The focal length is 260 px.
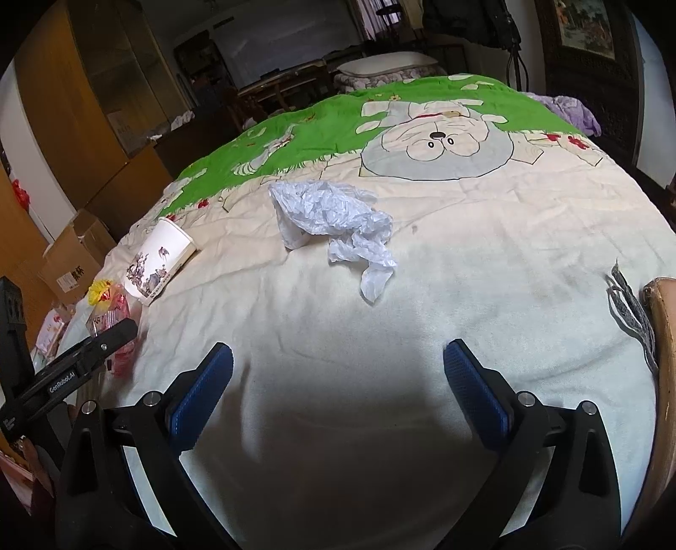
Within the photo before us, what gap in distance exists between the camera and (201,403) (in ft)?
0.244

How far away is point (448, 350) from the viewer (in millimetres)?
97

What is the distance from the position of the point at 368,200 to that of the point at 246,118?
5.999 feet

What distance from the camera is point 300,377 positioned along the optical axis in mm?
118

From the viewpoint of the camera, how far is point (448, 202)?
0.168 m

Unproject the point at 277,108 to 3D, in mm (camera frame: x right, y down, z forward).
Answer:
(-440, -1143, 1541)

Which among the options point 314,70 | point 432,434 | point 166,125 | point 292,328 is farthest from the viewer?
point 314,70

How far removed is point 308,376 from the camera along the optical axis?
0.384 ft

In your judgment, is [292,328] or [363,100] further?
[363,100]

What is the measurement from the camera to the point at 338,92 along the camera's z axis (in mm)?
1674

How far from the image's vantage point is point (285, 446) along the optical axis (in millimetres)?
95

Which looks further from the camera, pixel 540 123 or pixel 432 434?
pixel 540 123

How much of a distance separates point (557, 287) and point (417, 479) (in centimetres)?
11.2

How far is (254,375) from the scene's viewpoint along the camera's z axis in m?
0.126

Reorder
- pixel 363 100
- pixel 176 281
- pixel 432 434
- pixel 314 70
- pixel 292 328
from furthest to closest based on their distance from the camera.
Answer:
1. pixel 314 70
2. pixel 363 100
3. pixel 176 281
4. pixel 292 328
5. pixel 432 434

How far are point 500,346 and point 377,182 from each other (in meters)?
0.165

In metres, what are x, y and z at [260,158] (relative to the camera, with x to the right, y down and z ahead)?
(-0.129, -0.180, 0.380)

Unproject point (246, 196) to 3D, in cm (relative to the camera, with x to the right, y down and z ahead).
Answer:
(-10.4, -8.2, 27.1)

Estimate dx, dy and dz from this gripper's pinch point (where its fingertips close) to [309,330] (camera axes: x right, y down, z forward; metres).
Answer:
(-0.017, -0.005, 0.005)

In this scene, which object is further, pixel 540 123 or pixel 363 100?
pixel 363 100

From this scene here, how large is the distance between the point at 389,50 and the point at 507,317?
10.292 feet

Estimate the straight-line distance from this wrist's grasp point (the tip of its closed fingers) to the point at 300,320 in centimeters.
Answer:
2.7

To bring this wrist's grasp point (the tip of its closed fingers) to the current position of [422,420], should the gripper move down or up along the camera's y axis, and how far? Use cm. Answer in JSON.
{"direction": "down", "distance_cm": 2.3}

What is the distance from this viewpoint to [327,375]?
0.114 m

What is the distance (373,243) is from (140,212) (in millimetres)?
1084

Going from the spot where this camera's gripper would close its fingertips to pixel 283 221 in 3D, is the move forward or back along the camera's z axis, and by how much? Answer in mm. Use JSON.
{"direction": "forward", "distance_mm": 35}

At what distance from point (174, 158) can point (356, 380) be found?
44.41 inches
